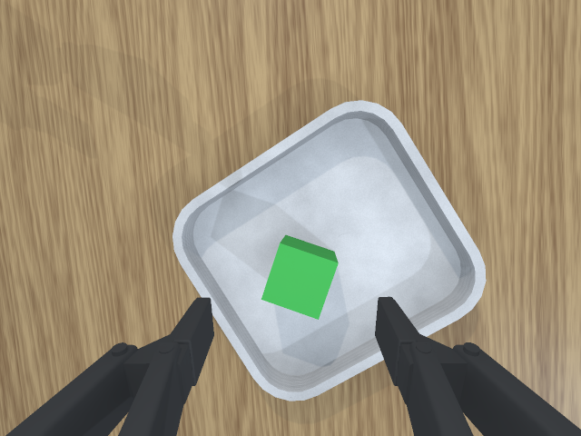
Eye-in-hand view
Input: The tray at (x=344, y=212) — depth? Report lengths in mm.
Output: 216 millimetres
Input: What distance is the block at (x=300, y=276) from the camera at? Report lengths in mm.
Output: 185 millimetres
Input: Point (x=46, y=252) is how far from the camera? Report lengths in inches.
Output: 9.5 inches
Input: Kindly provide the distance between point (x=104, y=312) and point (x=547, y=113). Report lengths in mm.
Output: 349 millimetres
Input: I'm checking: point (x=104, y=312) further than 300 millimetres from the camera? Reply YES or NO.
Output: NO
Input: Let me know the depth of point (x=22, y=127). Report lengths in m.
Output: 0.233 metres
